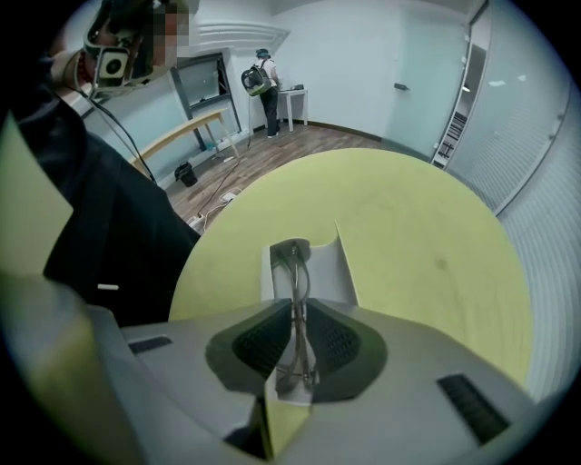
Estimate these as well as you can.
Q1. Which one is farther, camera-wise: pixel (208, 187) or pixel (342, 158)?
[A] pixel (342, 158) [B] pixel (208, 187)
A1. [B] pixel (208, 187)

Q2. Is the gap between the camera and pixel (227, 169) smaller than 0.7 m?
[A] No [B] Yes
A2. [A] No

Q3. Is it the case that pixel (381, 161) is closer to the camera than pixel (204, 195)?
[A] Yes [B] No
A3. [A] Yes

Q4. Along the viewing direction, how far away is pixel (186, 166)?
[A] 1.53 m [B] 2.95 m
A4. [A] 1.53 m

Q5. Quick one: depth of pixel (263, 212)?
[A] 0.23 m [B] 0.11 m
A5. [A] 0.23 m

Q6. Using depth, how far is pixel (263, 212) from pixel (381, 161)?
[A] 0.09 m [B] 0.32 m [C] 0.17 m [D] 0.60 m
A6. [B] 0.32 m

